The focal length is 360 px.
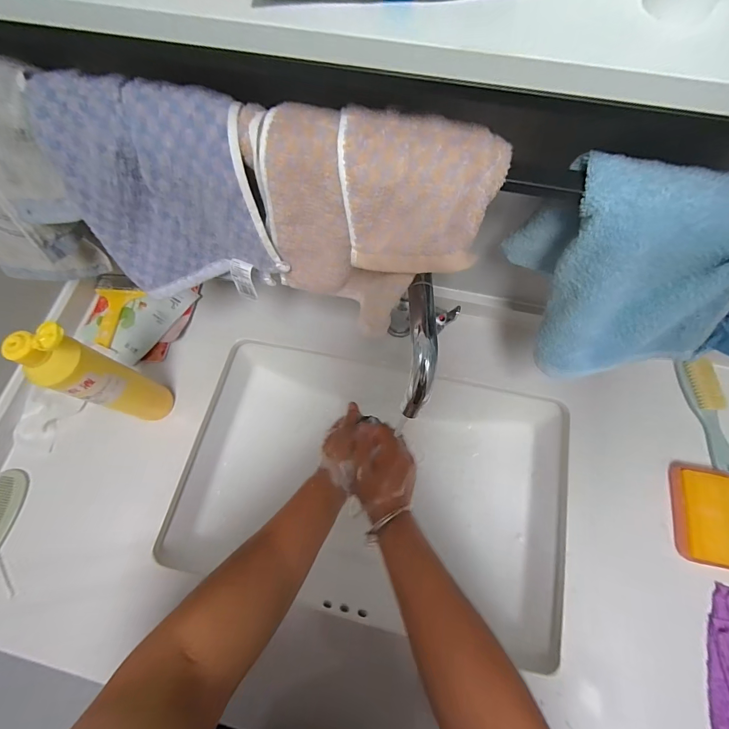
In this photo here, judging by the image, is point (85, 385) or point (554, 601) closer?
point (85, 385)

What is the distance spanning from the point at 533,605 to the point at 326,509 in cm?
32.5

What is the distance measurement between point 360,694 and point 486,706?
21.3 cm

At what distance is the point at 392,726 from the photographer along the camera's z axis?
41.8 cm

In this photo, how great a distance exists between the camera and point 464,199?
23.9 cm

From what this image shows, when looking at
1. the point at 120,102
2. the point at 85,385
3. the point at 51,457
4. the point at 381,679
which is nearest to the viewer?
the point at 120,102

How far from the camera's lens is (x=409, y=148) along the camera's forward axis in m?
0.235

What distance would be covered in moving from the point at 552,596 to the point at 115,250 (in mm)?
648

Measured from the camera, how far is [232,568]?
32.9 centimetres

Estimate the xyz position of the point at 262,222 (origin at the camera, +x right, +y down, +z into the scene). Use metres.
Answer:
(-0.085, -0.118, 0.297)

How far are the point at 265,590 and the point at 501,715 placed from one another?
210 millimetres

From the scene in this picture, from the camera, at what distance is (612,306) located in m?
0.296

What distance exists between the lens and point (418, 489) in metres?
0.626

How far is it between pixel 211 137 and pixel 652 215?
11.91 inches

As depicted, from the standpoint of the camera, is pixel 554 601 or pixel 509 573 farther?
pixel 509 573

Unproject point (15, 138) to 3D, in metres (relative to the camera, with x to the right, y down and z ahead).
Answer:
(-0.272, -0.176, 0.274)

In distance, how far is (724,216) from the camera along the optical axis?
225 millimetres

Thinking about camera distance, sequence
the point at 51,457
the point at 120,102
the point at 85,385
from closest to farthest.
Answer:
1. the point at 120,102
2. the point at 85,385
3. the point at 51,457

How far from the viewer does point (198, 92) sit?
0.253 m

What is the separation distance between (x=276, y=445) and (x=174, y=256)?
0.406m

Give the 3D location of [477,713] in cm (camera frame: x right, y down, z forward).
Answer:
(8.8, 27.2, 28.6)

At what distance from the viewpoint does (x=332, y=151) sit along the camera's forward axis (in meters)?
0.243

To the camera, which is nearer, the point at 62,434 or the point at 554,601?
the point at 554,601
